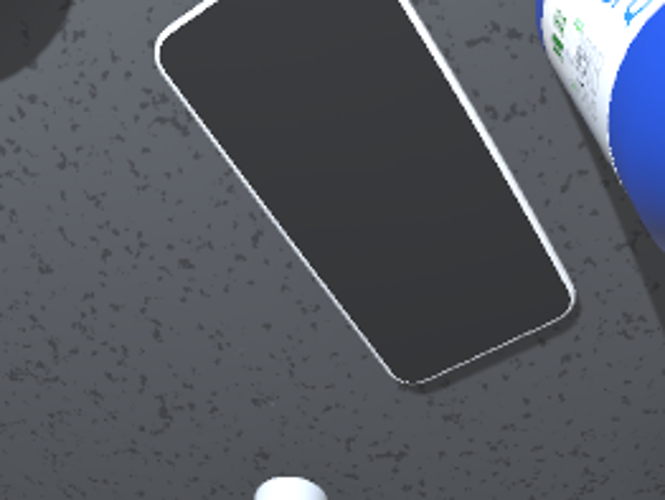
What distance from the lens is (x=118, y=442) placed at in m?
0.337

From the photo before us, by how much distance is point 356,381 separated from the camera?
309 millimetres

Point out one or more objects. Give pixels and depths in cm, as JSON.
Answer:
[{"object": "phone", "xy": [366, 153], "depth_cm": 25.2}]

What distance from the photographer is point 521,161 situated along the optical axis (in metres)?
0.257

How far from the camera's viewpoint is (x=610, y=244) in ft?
0.884

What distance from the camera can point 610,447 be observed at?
0.317m

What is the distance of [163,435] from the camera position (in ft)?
1.090
